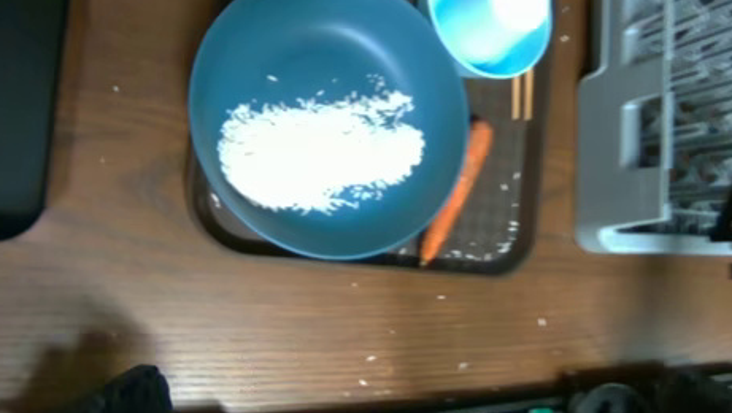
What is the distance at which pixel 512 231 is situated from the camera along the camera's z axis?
45.9cm

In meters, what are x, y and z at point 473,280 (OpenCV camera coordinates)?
(0.095, 0.065, 0.446)

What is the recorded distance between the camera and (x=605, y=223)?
1.495 ft

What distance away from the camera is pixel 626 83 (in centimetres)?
44.7

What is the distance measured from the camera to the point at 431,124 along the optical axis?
416 millimetres

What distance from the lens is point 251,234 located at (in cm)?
38.3

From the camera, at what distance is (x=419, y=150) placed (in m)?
0.420

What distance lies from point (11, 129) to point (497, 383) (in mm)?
410

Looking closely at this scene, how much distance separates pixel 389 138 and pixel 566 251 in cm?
21.1

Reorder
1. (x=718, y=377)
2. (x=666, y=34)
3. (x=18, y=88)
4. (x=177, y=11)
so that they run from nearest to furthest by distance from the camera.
(x=18, y=88)
(x=177, y=11)
(x=666, y=34)
(x=718, y=377)

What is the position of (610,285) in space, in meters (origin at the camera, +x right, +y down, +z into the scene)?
(0.249, 0.080, 0.502)

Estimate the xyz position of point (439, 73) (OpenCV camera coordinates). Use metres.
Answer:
(0.058, -0.104, 0.403)

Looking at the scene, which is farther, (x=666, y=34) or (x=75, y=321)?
(x=666, y=34)

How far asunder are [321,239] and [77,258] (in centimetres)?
15.7

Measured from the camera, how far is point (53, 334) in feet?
1.122

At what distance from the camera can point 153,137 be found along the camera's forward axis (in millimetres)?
364

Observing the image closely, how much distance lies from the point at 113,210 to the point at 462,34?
0.921 ft

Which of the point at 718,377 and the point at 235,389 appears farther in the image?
the point at 718,377

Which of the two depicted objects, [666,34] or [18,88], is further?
[666,34]

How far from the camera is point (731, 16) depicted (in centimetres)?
49.8

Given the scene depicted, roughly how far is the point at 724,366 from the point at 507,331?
0.315 meters

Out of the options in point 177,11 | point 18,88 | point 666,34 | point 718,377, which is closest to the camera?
point 18,88

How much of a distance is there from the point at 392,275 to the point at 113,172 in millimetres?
214
